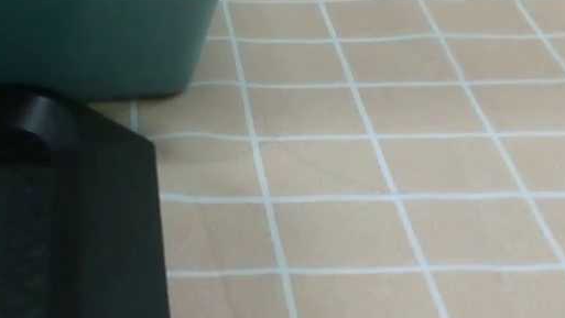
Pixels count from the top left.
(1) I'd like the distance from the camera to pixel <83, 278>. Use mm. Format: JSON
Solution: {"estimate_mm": 294}
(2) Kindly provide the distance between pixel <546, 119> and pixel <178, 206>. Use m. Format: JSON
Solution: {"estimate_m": 0.174}
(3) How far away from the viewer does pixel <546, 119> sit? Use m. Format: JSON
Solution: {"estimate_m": 0.453}
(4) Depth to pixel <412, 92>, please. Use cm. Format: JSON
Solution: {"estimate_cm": 46.0}
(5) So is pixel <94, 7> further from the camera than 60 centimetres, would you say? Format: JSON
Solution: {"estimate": false}
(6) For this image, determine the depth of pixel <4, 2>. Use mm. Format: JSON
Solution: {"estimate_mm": 377}
